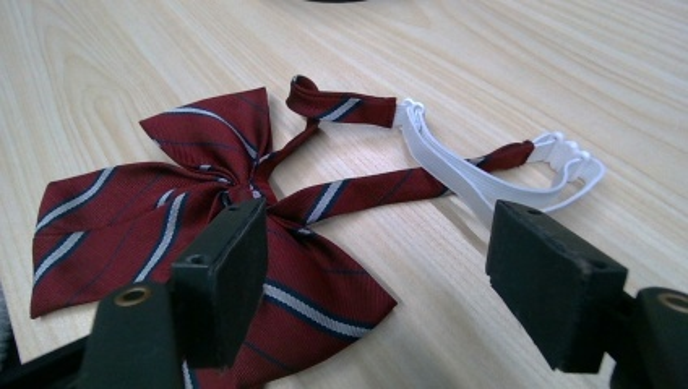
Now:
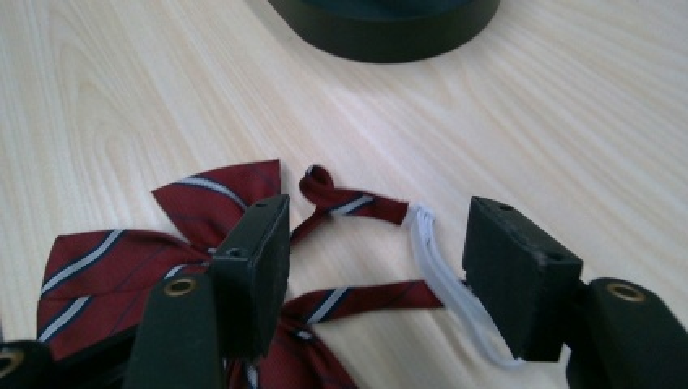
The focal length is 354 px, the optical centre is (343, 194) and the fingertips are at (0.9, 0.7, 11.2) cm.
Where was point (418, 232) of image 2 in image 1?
[409, 123]
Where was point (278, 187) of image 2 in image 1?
[265, 109]
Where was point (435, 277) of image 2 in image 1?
[433, 161]
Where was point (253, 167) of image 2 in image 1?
[239, 96]
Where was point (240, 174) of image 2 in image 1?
[227, 102]
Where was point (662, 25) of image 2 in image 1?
out of view
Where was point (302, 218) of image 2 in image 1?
[291, 135]
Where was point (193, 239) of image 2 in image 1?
[187, 160]
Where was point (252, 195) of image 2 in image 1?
[240, 120]
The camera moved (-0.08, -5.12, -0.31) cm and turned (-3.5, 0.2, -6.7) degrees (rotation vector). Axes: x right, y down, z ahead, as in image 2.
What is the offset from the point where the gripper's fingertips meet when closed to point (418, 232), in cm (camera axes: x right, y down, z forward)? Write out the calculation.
In image 1: (409, 123)
Lens distortion: small
With the camera's turn undone = (409, 123) rotated by (3.5, -0.2, 6.7) degrees = (418, 109)
Disparity in y = 109 − 232 = -123 px
Pixels from centre = 109 − 194 = -85 px
Depth = (focal length × move down − pixels from centre × move ahead) / disparity = (354 × (-5.12) − (-85) × (-0.31)) / (-123) = (-1812.48 − 26.35) / (-123) = -1838.83 / (-123) = 14.9 cm
Right of the camera = (x − centre x) × depth / focal length = (418 − 343) × 14.9 / 354 = 3.2 cm
Down from the camera = (y − centre y) × depth / focal length = (232 − 194) × 14.9 / 354 = 1.6 cm
Offset = (right, down, depth) − fingertips = (3.2, 1.6, 14.9) − (0.9, 0.7, 11.2) = (2.3, 0.9, 3.7) cm
Would the fingertips close on that exact spot? no
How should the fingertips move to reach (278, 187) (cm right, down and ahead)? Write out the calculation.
In image 1: (265, 109)
Lens distortion: small
With the camera's turn undone = (265, 109) rotated by (3.5, -0.2, 6.7) degrees = (274, 77)
Disparity in y = 77 − 187 = -110 px
Pixels from centre = 77 − 194 = -117 px
Depth = (focal length × move down − pixels from centre × move ahead) / disparity = (354 × (-5.12) − (-117) × (-0.31)) / (-110) = (-1812.48 − 36.27) / (-110) = -1848.75 / (-110) = 16.8 cm
Right of the camera = (x − centre x) × depth / focal length = (278 − 343) × 16.8 / 354 = -3.1 cm
Down from the camera = (y − centre y) × depth / focal length = (187 − 194) × 16.8 / 354 = -0.3 cm
Offset = (right, down, depth) − fingertips = (-3.1, -0.3, 16.8) − (0.9, 0.7, 11.2) = (-4.0, -1.0, 5.6) cm
Would the fingertips close on that exact spot? no
